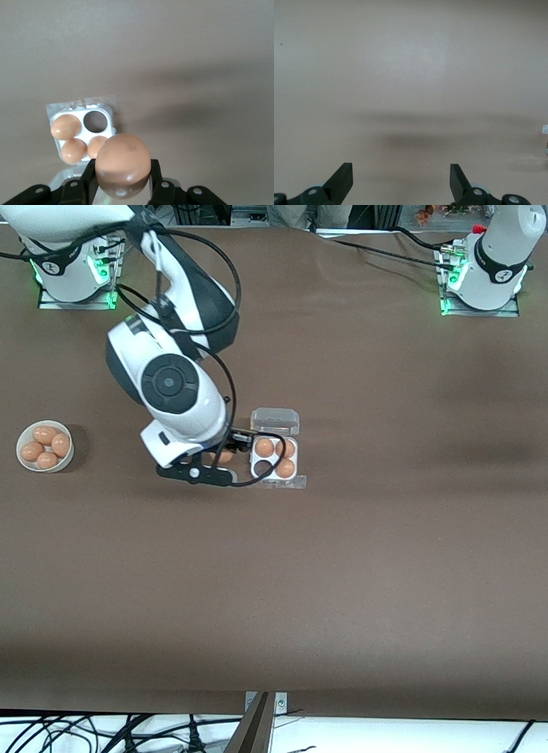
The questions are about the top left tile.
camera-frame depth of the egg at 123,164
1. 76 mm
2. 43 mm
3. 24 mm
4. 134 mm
4. 134 mm

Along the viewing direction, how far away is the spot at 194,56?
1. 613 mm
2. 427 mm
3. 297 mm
3. 297 mm

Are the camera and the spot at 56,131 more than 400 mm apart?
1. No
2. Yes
1. No

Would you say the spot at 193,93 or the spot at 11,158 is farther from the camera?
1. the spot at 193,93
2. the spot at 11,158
2. the spot at 11,158

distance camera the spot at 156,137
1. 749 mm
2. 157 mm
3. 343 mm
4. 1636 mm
3. 343 mm

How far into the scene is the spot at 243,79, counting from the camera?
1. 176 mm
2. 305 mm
2. 305 mm

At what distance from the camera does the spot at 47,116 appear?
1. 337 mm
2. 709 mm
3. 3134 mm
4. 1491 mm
1. 337 mm

